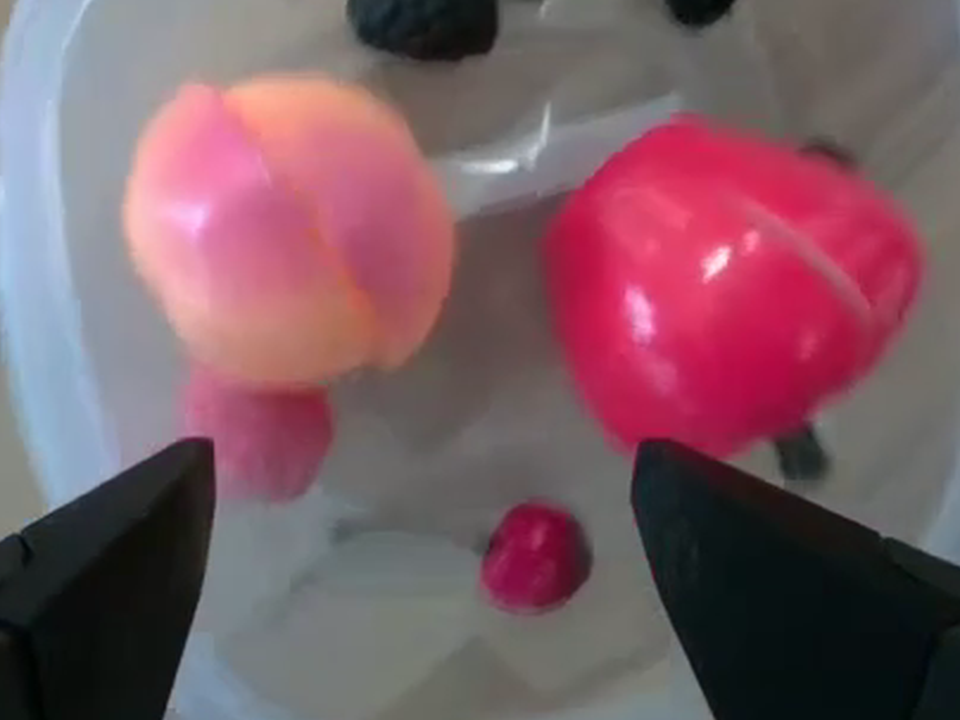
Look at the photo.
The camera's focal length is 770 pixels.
[request] If the image centre were the origin and the x-axis pointed right, would the peach-coloured fruit seen at x=291, y=229's x value be negative or positive?
[reply] Negative.
[request] Suppose the small red berry seen at x=535, y=552 and the peach-coloured fruit seen at x=291, y=229 were shifted, keeping their distances from the camera, so it looked straight through both. Which would be at the back, the small red berry seen at x=535, y=552 or the peach-coloured fruit seen at x=291, y=229?
[reply] The small red berry.
[request] Using only one horizontal arrow key, which one, left or right, walks a crosshair from the peach-coloured fruit seen at x=291, y=229 onto the small red berry seen at x=535, y=552?
[reply] Right.
[request] If the picture loses rows of pixels from its top, does the small red berry seen at x=535, y=552 outlast the peach-coloured fruit seen at x=291, y=229?
[reply] Yes.
[request] Sorting items by how far they are from the camera, closest first, does the peach-coloured fruit seen at x=291, y=229 come after the small red berry seen at x=535, y=552?
[reply] No.
